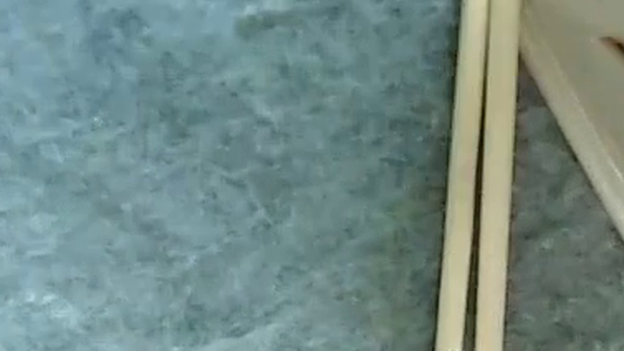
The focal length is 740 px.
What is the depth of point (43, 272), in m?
0.149
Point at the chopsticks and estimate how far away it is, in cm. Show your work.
Position in the image: (487, 86)
Edges: (451, 141), (513, 145)
Size in pixels = sqrt((513 - 451)**2 + (145 - 141)**2) = 62 px
Real size ~ 1.3 cm
Distance = focal length * real size / size in pixels = 740 * 1.3 / 62 = 15.5 cm
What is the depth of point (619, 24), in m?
0.118
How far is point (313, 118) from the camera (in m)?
0.149
